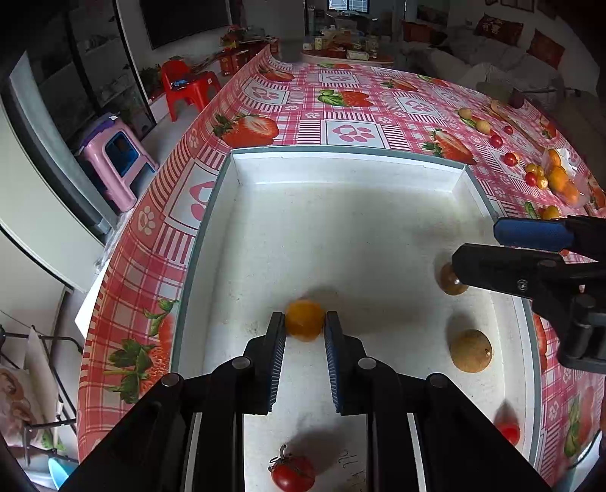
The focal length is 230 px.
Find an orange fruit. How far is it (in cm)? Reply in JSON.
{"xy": [305, 319], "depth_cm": 11.4}
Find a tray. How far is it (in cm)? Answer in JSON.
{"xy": [340, 166], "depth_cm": 17.8}
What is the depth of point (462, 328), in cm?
12.5
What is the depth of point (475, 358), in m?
0.094
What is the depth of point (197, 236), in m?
0.126
